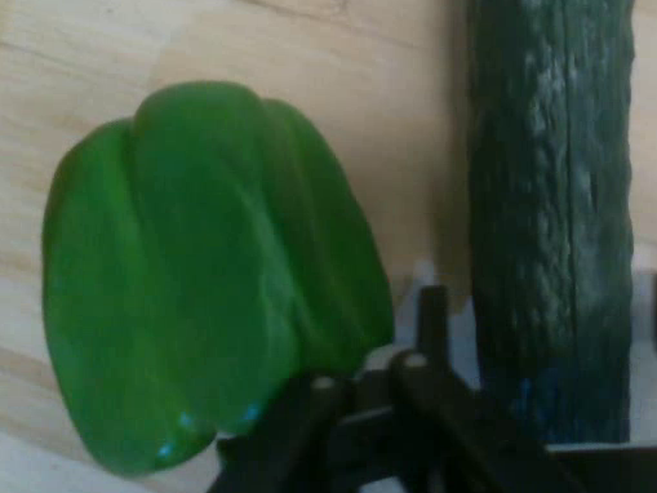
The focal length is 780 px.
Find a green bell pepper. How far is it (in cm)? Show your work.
Location: (213, 272)
Edges: (46, 333), (351, 192)
Size in the image = √((351 - 46)² + (333 - 192)²) = 336 px
True size ≈ 7.2 cm
Depth = focal length · true size / size in the image = 780 · 7.2 / 336 = 16.7 cm
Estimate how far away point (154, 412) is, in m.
0.160
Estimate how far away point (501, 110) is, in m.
0.166
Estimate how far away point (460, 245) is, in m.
0.211
